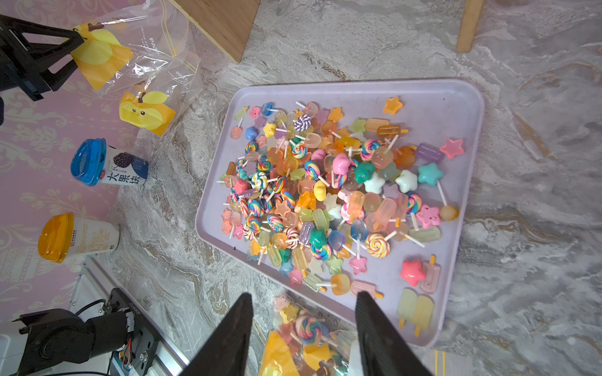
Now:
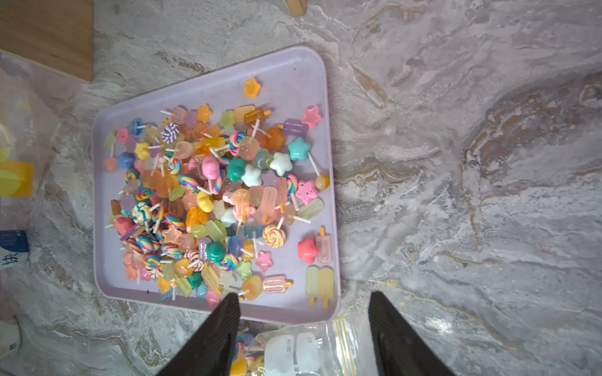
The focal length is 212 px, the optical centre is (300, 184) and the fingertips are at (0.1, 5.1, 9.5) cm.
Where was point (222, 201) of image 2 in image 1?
[336, 195]
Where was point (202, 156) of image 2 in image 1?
[335, 151]
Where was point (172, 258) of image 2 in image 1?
[271, 229]
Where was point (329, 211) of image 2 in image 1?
[447, 243]
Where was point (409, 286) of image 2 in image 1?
[525, 355]
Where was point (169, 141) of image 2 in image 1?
[300, 129]
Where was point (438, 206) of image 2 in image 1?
[590, 285]
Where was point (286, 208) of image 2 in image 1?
[401, 224]
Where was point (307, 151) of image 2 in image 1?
[437, 179]
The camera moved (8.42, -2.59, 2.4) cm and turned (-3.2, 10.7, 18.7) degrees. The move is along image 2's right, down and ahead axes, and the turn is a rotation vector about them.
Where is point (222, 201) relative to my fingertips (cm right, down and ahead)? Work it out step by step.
Same point in image 1: (336, 195)
Lens distortion: small
Without the rotation = (336, 195) rotated by (3.2, -10.7, -18.7) degrees = (296, 178)
Shift in x = 296 - 222 = 74 px
Pixels from centre = 296 - 300 = -4 px
Depth = (focal length * move right - pixels from centre * move ahead) / shift = (212 * 8.42 - (-4) * 2.4) / 74 = (1785.04 - (-9.6)) / 74 = 1794.64 / 74 = 24.3 cm
Right of the camera: about -9.0 cm
Down from the camera: about 1.8 cm
Offset = (right, down, depth) - fingertips = (-9.0, 1.8, 24.3) - (0.1, 5.1, 9.5) = (-9.1, -3.3, 14.8) cm
Between the fingers? no
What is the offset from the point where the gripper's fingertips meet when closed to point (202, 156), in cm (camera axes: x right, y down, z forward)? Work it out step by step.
Same point in image 1: (335, 151)
Lens distortion: small
Without the rotation = (335, 151) rotated by (3.2, -10.7, -18.7) degrees = (282, 136)
Shift in x = 282 - 202 = 80 px
Pixels from centre = 282 - 300 = -18 px
Depth = (focal length * move right - pixels from centre * move ahead) / shift = (212 * 8.42 - (-18) * 2.4) / 80 = (1785.04 - (-43.2)) / 80 = 1828.24 / 80 = 22.9 cm
Right of the camera: about -10.6 cm
Down from the camera: about -2.8 cm
Offset = (right, down, depth) - fingertips = (-10.6, -2.8, 22.9) - (0.1, 5.1, 9.5) = (-10.7, -7.9, 13.4) cm
Between the fingers? no
